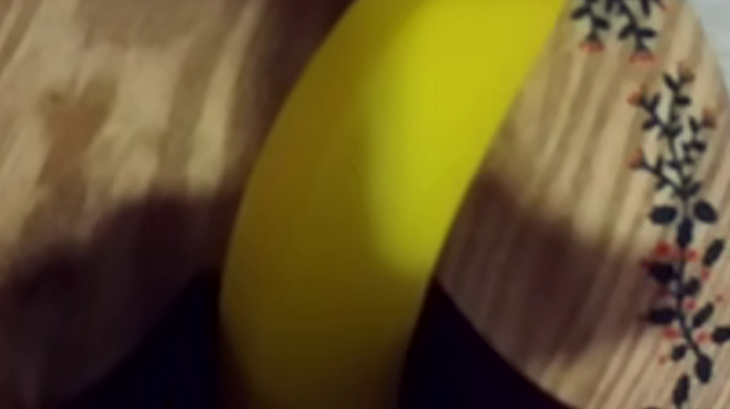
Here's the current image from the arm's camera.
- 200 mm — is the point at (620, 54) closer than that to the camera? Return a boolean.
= True
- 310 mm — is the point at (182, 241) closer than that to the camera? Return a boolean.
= True
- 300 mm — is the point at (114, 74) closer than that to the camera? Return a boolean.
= True
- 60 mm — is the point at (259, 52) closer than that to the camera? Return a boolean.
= False
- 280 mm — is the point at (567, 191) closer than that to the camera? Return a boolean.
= True
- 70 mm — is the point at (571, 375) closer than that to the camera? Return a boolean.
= False
